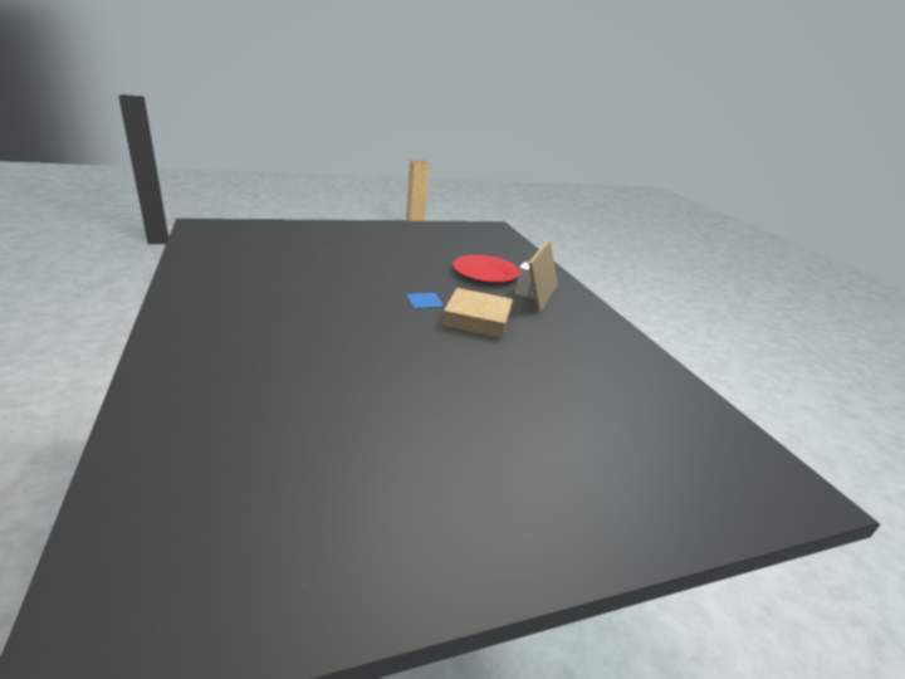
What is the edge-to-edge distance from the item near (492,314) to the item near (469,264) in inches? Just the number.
4.4
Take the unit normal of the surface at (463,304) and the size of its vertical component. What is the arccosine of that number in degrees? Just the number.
0
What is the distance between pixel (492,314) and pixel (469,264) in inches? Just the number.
12.9
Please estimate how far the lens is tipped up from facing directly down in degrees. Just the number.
60
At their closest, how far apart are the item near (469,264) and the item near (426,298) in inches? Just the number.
4.4
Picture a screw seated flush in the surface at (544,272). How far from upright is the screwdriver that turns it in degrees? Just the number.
69
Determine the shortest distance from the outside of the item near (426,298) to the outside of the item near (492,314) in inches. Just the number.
0.7
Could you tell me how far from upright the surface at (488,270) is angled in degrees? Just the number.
89
